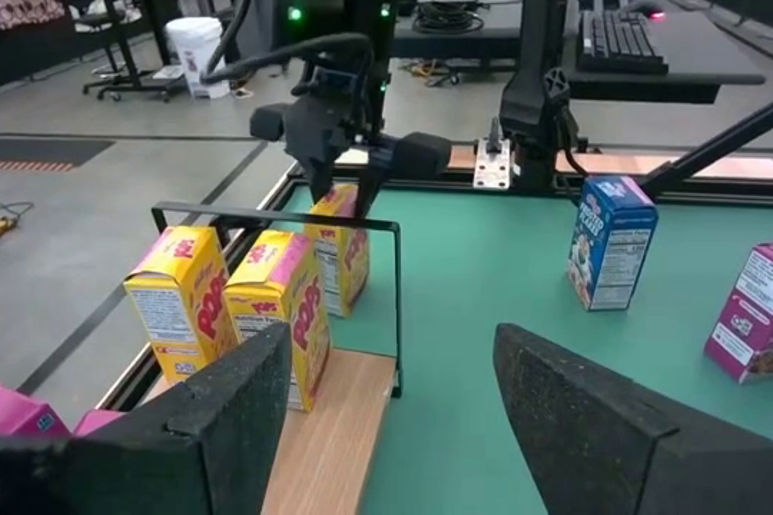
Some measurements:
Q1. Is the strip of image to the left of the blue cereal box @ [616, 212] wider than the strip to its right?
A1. yes

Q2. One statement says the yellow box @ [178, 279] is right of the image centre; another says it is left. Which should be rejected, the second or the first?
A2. the first

